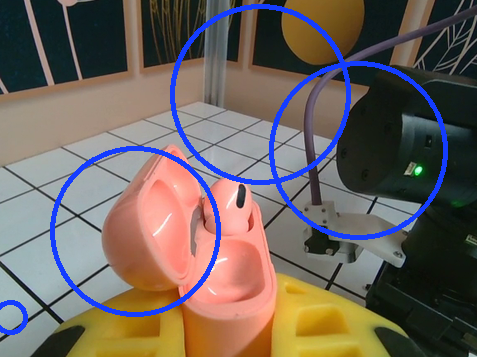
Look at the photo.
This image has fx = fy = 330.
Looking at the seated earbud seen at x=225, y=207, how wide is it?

1.5 centimeters

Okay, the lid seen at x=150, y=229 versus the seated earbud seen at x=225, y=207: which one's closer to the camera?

The lid

